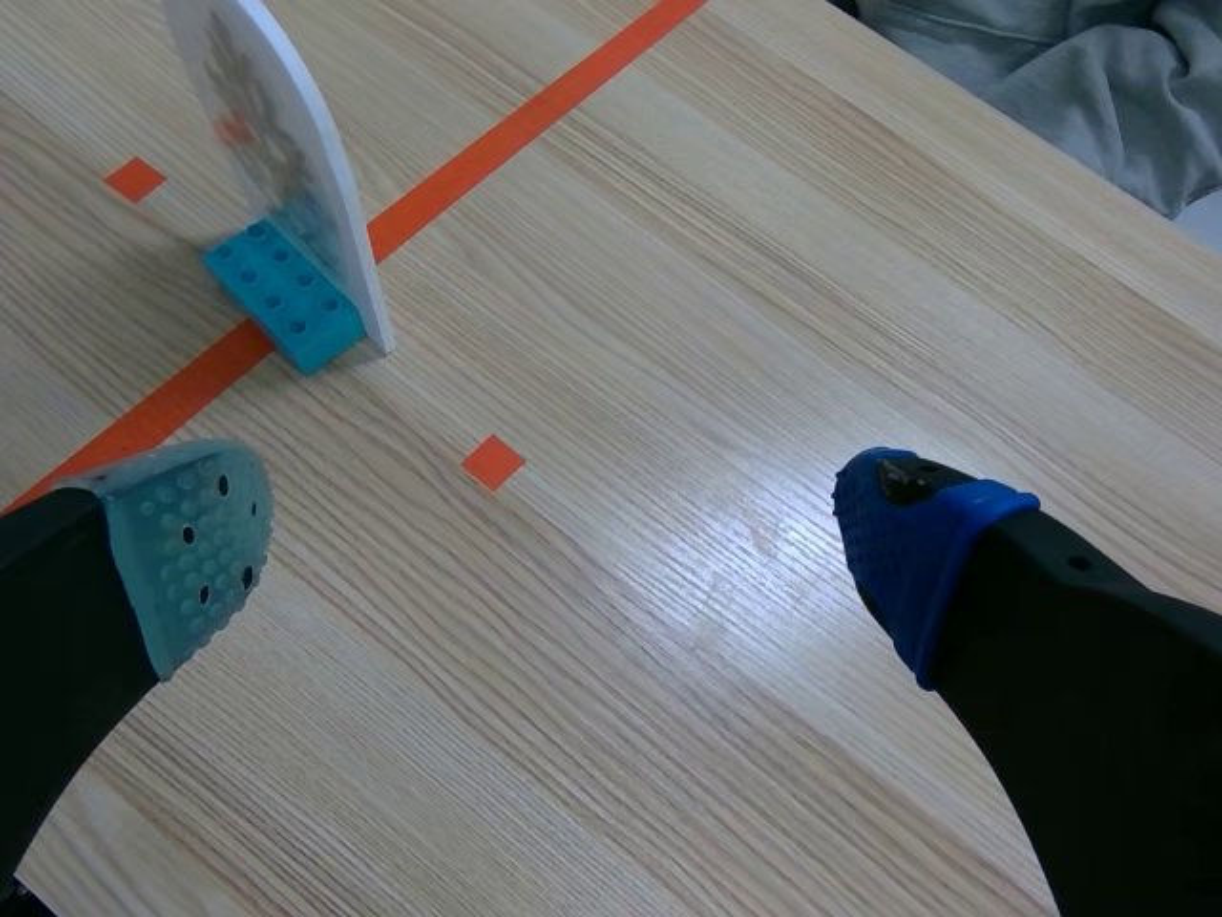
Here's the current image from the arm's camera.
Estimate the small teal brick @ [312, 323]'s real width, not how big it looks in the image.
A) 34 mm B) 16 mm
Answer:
A
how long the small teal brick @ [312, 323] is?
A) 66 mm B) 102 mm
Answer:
A
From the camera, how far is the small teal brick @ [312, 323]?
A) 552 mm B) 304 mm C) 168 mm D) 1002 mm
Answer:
B
